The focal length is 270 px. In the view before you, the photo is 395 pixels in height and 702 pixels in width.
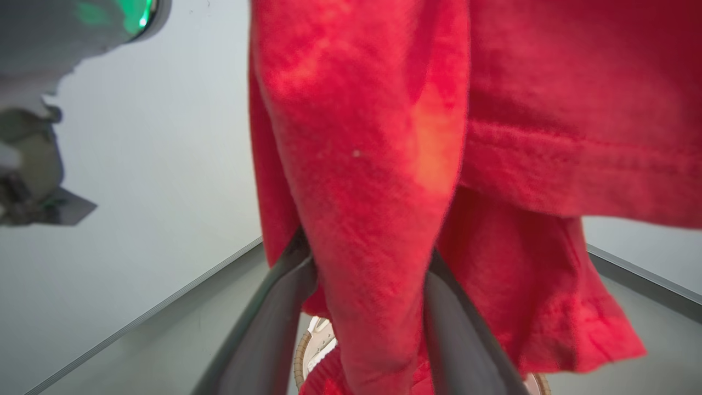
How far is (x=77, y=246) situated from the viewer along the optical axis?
385 mm

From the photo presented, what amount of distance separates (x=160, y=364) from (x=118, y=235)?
0.27m

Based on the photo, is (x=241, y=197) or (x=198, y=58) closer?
(x=198, y=58)

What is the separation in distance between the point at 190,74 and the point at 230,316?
1.557 ft

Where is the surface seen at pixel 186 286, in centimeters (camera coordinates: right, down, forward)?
(-33.8, 18.5, 54.1)

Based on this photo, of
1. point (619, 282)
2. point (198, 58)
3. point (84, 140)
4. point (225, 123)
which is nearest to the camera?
point (84, 140)

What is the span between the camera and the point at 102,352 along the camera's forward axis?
49.8 cm

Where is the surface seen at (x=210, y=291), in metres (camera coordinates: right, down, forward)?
(-0.323, 0.219, 0.612)

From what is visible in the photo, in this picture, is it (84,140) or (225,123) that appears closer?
(84,140)

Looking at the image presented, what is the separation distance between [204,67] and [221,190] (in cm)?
21.4

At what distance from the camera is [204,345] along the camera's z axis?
52.7 centimetres

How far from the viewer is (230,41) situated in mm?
413

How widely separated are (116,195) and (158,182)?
5.7 centimetres

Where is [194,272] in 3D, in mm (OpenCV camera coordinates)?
(-319, 156, 543)

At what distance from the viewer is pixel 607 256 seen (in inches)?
20.64

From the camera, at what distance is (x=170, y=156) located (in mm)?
421

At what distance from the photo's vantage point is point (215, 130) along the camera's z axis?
0.46 m

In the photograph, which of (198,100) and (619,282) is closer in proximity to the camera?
(198,100)

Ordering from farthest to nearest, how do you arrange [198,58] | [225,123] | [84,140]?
1. [225,123]
2. [198,58]
3. [84,140]

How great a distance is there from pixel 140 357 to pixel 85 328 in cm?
12.0

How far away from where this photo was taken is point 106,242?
404 mm

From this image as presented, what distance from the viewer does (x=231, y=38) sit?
413 mm

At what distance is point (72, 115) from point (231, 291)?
447 millimetres
